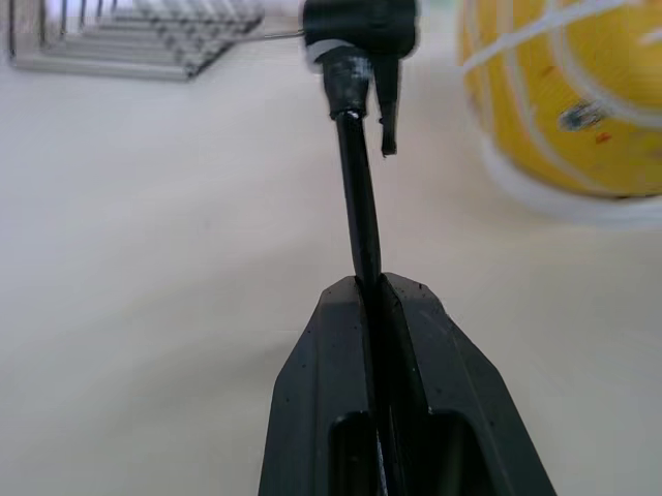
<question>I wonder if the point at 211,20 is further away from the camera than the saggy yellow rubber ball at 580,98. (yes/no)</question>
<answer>Yes</answer>
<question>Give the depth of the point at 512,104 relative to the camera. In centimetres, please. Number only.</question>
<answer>17.8</answer>
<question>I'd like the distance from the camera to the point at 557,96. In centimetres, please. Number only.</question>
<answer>15.6</answer>
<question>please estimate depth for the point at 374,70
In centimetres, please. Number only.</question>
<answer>10.1</answer>
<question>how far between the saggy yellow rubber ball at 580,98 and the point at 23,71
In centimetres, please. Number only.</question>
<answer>43.3</answer>
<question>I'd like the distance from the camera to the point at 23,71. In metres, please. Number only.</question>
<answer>0.358</answer>
